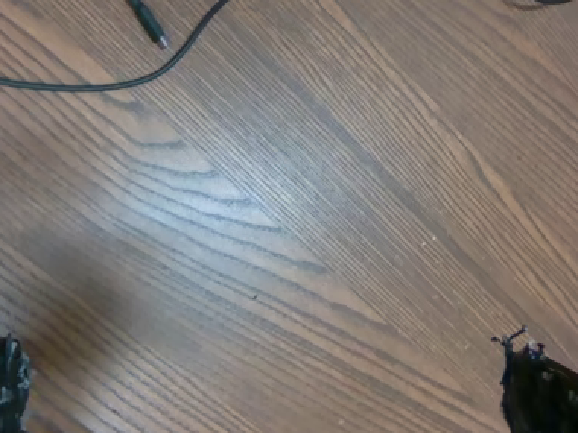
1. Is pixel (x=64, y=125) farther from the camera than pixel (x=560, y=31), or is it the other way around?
pixel (x=560, y=31)
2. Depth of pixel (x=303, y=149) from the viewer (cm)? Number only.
36.7
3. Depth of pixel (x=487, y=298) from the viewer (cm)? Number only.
43.2
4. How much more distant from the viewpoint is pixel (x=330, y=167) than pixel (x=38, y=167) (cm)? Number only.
7.1
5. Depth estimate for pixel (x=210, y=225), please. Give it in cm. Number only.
34.5
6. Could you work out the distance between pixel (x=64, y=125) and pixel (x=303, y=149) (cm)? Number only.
16.5
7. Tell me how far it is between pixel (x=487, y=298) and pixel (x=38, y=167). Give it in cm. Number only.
36.6
